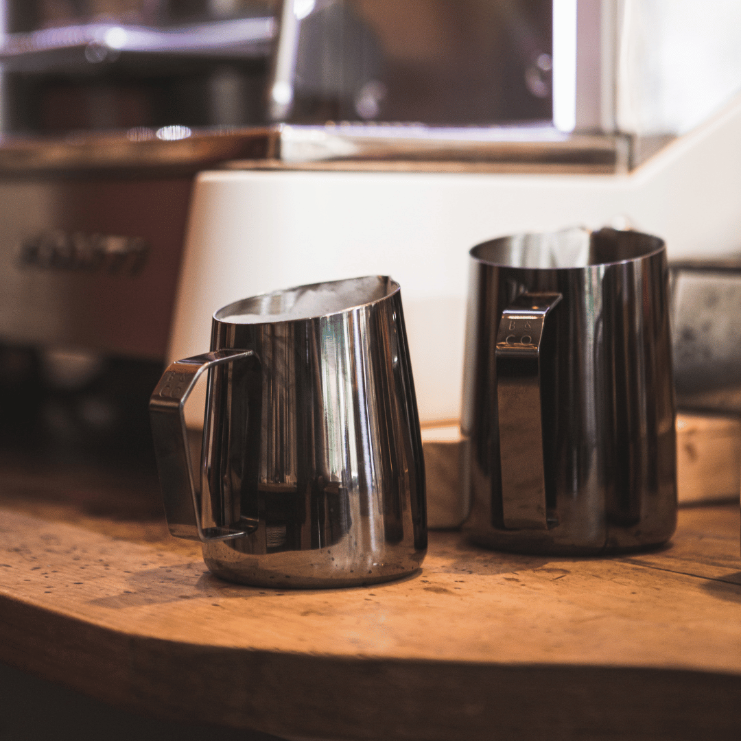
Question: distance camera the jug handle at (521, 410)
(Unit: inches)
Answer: Approximately 20.6 inches.

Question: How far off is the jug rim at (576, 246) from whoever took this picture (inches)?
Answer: Approximately 24.1 inches.

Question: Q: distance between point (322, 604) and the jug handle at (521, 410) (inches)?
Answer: Approximately 3.9 inches.

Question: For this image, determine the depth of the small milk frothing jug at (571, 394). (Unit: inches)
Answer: Approximately 21.4 inches.

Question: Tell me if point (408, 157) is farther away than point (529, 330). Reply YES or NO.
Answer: YES.

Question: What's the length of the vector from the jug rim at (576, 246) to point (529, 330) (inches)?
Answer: Approximately 4.0 inches.

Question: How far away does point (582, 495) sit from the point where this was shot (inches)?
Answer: Approximately 21.5 inches.

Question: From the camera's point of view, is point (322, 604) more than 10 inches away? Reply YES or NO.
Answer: YES.

